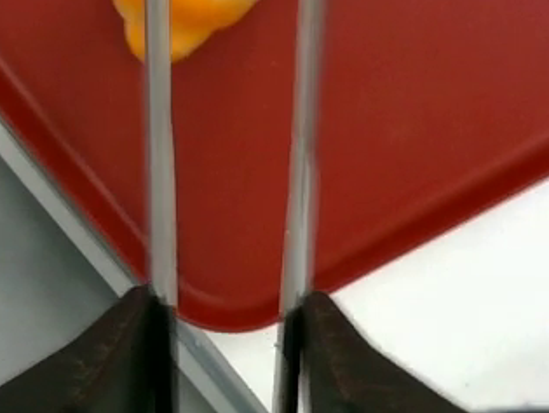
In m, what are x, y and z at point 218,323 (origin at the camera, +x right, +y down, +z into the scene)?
(-0.023, 0.047, 0.274)

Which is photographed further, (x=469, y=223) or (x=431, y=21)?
(x=469, y=223)

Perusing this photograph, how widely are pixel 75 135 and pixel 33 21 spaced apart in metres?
0.042

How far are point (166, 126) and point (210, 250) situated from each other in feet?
0.176

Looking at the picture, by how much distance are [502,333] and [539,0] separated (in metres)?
0.131

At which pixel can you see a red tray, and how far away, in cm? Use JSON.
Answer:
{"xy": [483, 13], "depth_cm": 22.5}

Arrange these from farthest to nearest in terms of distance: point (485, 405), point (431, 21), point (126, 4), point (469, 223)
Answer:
point (485, 405) > point (469, 223) > point (431, 21) > point (126, 4)

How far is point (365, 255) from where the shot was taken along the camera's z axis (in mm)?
259

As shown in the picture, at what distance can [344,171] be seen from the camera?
25.1 centimetres

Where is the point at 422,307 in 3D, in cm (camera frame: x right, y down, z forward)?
(6.0, 4.1, 27.6)

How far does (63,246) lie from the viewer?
386 millimetres

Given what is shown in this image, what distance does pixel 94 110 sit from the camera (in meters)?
0.247

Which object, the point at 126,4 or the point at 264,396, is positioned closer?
the point at 126,4

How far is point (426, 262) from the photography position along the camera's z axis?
10.51 inches

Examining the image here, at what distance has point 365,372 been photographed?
96mm

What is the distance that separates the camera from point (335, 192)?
0.835ft

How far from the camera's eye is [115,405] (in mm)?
101

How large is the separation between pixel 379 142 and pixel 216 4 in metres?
0.081
